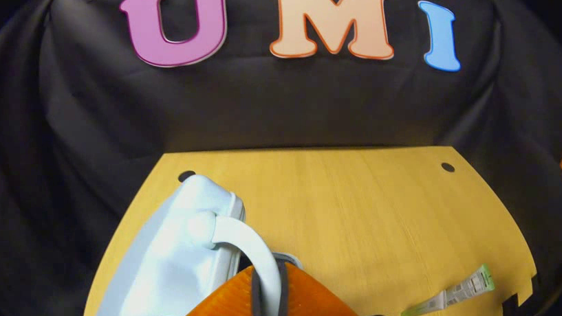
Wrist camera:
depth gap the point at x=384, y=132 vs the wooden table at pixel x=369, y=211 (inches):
8.1
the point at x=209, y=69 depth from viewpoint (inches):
20.6
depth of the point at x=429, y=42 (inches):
18.0
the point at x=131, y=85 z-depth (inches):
20.2
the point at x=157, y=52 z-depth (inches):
18.1
